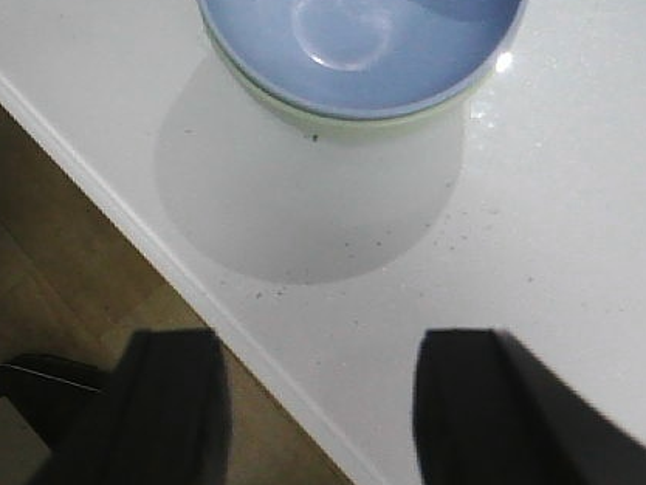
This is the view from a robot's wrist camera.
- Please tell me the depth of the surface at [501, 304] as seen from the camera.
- It's roughly 0.317 m from the lens.
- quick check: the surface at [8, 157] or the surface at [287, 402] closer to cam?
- The surface at [287, 402], it seems.
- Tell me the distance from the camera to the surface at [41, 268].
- Its depth is about 1.165 m.
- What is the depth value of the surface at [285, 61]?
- That's 0.342 m.
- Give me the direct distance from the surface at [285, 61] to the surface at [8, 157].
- Estimated: 1.011 m.
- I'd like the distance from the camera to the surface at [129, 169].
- Around 0.344 m.
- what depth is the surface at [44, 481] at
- Looks like 0.081 m.
